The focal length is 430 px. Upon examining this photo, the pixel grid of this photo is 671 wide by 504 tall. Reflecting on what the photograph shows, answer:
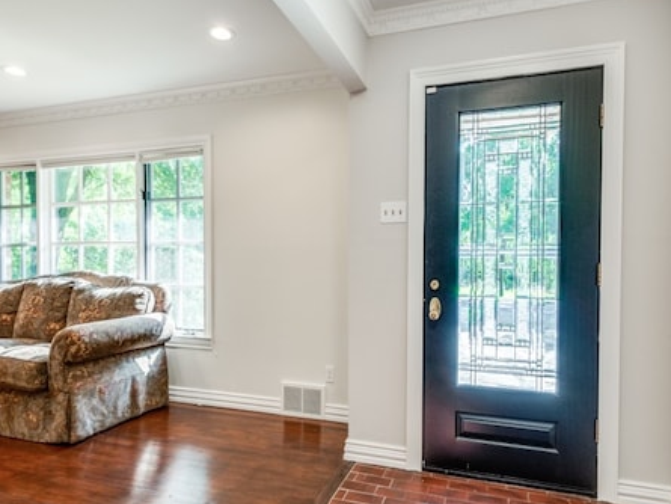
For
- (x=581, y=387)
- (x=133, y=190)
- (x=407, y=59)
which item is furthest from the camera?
(x=133, y=190)

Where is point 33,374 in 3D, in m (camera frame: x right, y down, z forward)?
(-1.88, 0.77, 2.69)

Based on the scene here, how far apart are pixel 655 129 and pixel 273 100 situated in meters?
2.49

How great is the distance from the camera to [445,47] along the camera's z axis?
7.75 feet

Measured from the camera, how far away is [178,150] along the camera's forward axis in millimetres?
3665

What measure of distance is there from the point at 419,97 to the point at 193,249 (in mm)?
2261

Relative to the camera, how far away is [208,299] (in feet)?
11.6

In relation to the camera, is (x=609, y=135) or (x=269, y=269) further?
(x=269, y=269)

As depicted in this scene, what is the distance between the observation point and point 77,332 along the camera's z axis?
268 cm

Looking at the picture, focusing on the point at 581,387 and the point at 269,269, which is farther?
the point at 269,269

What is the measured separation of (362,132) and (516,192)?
3.02 feet

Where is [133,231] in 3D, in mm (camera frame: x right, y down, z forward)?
(-1775, -170, 3851)

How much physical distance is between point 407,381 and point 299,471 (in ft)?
2.60

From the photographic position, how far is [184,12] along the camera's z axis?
2479 mm

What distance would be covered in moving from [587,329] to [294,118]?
2.44 m

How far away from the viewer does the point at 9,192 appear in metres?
4.43

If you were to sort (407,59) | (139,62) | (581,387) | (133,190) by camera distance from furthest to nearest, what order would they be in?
(133,190), (139,62), (407,59), (581,387)

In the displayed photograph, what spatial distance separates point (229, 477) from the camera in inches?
89.8

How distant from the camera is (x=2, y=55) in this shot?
3.06 metres

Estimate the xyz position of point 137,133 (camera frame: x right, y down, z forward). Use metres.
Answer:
(-1.69, -1.01, 3.81)

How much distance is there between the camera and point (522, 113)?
221 centimetres

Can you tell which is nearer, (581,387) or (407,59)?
(581,387)

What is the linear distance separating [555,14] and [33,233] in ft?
15.3
